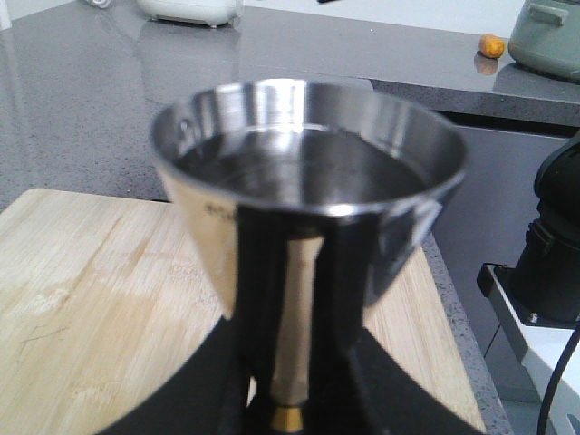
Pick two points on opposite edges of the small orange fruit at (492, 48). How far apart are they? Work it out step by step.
True size ≈ 5.6 cm
Edges: (492, 34), (492, 58)
Size in the image = 58 - 34 = 24 px
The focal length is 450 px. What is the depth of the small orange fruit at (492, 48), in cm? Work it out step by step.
Distance = focal length * true size / size in the image = 450 * 5.6 / 24 = 105.0 cm
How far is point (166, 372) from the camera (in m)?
0.20
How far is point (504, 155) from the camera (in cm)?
76.4
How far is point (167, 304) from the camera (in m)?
0.24
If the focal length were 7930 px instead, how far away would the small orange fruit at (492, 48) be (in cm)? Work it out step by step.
Distance = focal length * true size / size in the image = 7930 * 5.6 / 24 = 1850.3 cm
